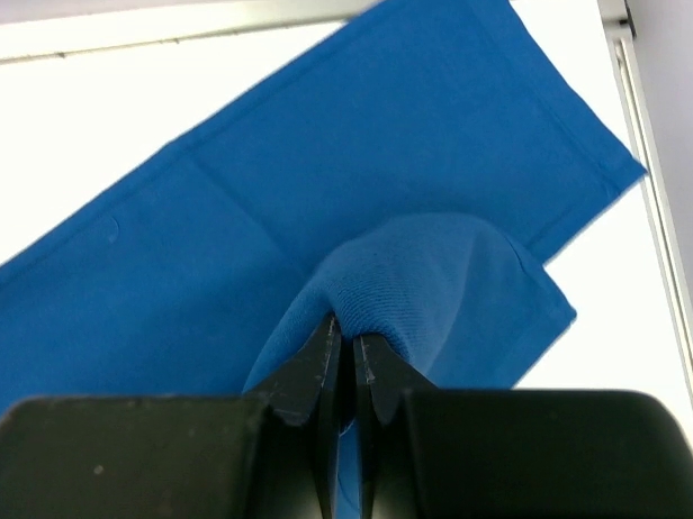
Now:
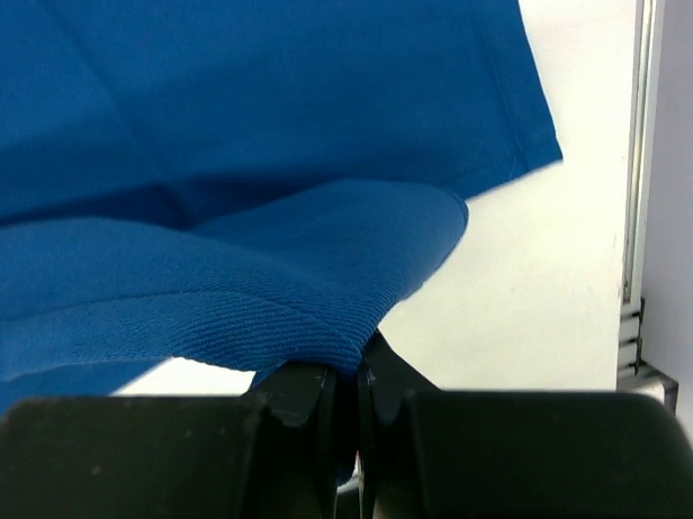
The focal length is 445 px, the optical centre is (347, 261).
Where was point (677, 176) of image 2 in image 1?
out of view
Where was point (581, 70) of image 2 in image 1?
hidden
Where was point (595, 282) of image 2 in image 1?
out of view
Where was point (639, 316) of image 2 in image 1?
out of view
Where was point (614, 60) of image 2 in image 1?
hidden
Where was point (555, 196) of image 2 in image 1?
out of view
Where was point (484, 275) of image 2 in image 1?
out of view
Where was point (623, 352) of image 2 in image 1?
out of view
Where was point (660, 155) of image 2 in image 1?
out of view
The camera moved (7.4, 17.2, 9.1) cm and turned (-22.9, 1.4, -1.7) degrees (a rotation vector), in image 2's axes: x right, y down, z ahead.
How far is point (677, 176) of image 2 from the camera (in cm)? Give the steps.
In image 1: out of view, so can't triangulate
Depth ≈ 36.2 cm
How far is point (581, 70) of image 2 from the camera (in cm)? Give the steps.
In image 1: hidden, so can't triangulate
Depth ≈ 30.8 cm
